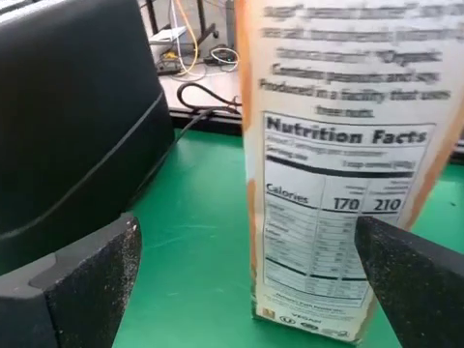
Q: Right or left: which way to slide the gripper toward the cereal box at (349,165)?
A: That's right.
